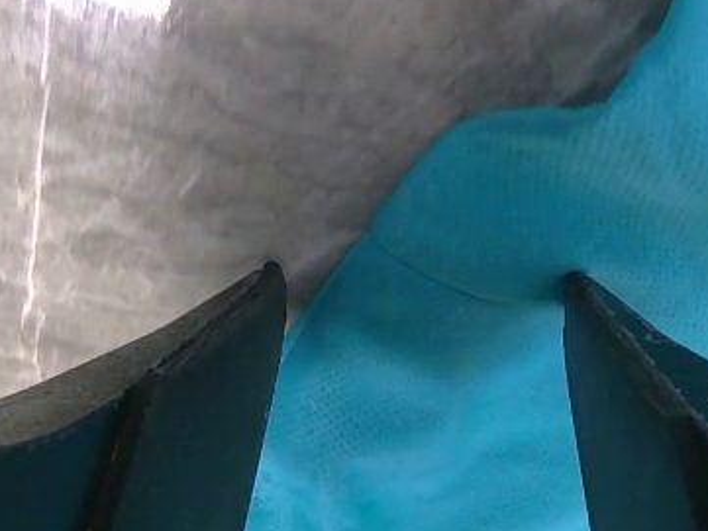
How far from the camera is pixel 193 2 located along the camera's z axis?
4.82 inches

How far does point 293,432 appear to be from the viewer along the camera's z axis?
176mm

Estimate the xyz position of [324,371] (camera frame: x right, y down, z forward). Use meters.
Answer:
(-0.006, 0.022, 0.166)

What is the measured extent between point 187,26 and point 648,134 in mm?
81

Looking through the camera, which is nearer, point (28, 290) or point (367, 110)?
point (367, 110)

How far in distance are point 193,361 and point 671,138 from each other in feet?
0.293

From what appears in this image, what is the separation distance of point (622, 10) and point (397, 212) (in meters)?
0.054

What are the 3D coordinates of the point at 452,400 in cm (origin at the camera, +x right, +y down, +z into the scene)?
(2.1, 2.9, 16.7)

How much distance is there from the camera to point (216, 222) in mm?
148

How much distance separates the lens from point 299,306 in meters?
0.160

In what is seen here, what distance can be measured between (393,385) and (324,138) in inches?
2.26

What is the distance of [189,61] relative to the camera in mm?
129

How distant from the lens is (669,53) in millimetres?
124

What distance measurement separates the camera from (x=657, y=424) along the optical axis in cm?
8.1

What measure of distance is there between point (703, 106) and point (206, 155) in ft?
0.290

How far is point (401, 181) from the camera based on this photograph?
142 mm

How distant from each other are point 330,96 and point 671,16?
5.9cm

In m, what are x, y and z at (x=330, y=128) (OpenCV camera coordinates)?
(-0.004, -0.024, 0.135)

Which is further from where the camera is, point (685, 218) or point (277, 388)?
point (277, 388)

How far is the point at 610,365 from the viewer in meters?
0.105

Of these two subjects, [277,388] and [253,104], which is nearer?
[253,104]
